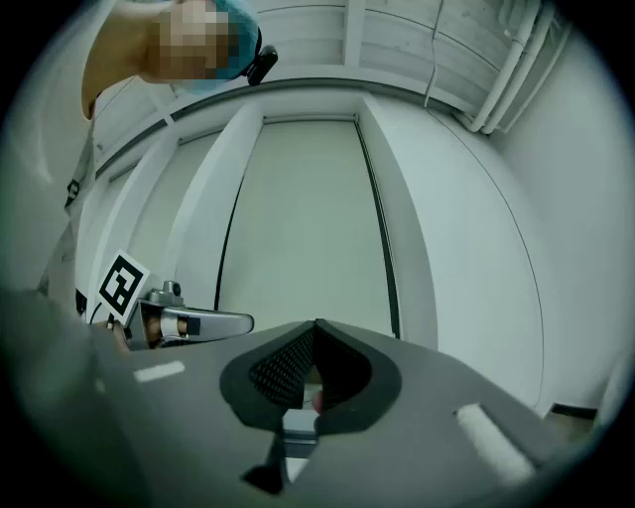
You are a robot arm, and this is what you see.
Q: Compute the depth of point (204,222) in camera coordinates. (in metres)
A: It's 0.493 metres away.
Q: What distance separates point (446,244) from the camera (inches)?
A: Point (446,244) sits about 15.2 inches away.
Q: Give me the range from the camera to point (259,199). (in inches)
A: That's 27.1 inches.
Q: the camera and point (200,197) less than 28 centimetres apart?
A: nope
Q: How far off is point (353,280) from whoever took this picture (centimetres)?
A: That's 57.3 centimetres.
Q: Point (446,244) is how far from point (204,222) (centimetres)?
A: Just about 85.1 centimetres.
